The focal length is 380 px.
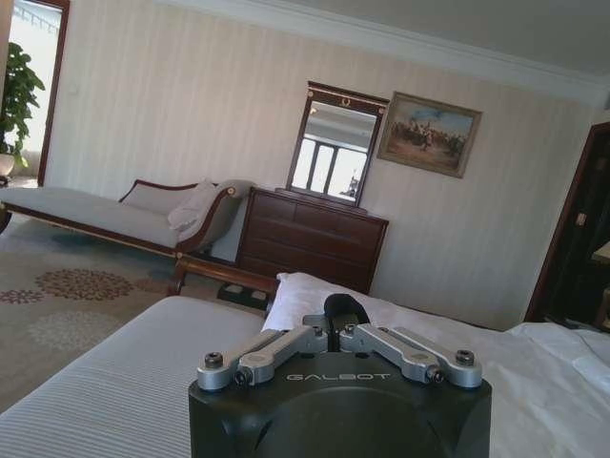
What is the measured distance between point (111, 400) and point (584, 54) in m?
3.74

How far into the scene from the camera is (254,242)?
311.0 centimetres

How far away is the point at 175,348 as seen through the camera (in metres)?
1.14

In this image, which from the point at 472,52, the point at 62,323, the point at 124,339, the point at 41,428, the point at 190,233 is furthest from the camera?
the point at 472,52

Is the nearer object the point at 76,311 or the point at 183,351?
the point at 183,351

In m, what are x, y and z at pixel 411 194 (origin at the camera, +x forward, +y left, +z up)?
(3.441, -0.960, 0.367)

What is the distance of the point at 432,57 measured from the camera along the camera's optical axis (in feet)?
10.74

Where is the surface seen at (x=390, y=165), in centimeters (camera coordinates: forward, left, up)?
(342.0, -76.3, 62.5)

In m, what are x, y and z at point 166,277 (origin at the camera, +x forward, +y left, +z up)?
(2.991, 1.118, -0.342)

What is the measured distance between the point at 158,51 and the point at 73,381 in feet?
10.89

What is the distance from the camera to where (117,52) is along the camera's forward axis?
3.43 metres

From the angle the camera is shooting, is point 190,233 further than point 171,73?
No

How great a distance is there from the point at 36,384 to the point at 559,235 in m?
3.79

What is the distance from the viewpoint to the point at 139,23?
3.38m

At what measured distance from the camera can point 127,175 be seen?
3575 mm

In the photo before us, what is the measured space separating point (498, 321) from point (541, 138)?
1704 mm

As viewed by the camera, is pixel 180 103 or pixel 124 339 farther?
pixel 180 103

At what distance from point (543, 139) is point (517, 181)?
0.42m

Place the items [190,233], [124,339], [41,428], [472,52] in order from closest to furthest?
[41,428], [124,339], [190,233], [472,52]

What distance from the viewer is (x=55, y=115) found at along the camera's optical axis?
11.598 feet

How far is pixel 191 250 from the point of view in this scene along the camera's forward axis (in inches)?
114.12

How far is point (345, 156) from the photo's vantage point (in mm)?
3398

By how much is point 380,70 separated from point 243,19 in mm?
1303
